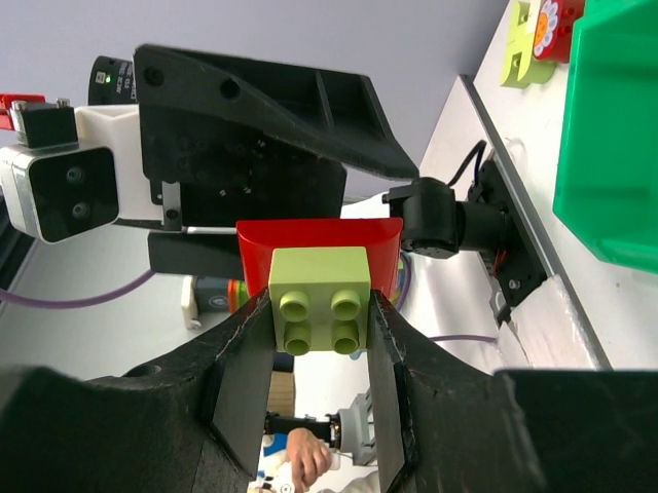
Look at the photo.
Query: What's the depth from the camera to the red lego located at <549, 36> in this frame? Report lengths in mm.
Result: Around 404 mm
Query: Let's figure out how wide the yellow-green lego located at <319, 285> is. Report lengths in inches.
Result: Around 1.2 in
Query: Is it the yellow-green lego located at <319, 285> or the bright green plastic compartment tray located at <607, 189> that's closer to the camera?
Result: The yellow-green lego
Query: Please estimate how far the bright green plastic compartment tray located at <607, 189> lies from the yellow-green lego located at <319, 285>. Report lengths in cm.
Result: Around 28.5 cm
